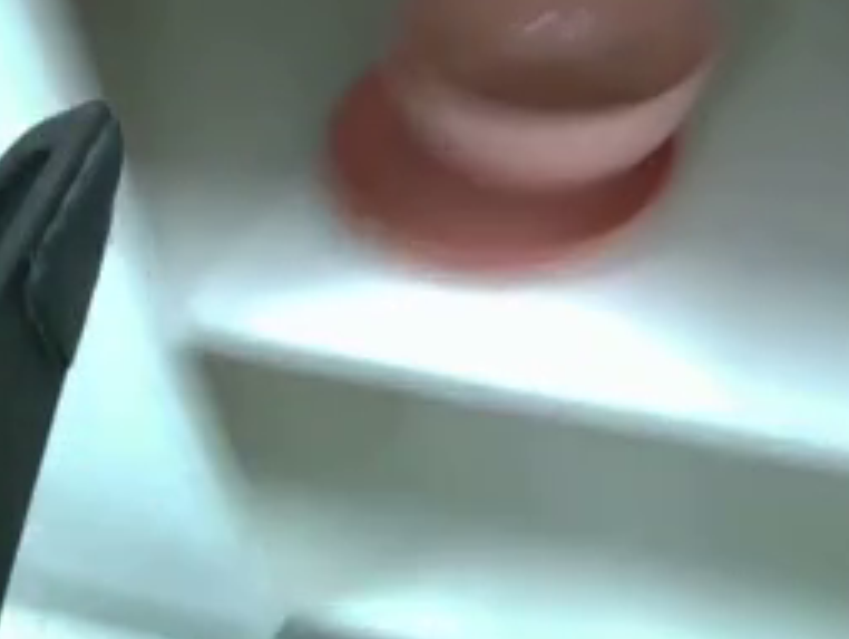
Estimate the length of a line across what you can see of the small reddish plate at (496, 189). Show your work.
Actual size: about 14.3 cm
Endpoints: (327, 154), (635, 219)
Size in pixels = sqrt((635 - 327)^2 + (219 - 154)^2) = 315 px
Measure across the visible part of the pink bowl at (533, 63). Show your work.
Actual size: about 13.5 cm
Endpoints: (386, 63), (710, 63)
Size in pixels = 710 - 386 = 324 px
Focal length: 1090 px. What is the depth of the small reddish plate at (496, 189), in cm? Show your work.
Distance = focal length * actual size / size in pixels = 1090 * 14.3 / 315 = 49.5 cm
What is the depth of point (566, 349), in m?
0.43
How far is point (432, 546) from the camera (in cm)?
66.1
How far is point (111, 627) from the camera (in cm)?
75.5
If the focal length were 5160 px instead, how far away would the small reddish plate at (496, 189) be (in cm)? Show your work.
Distance = focal length * actual size / size in pixels = 5160 * 14.3 / 315 = 234.2 cm
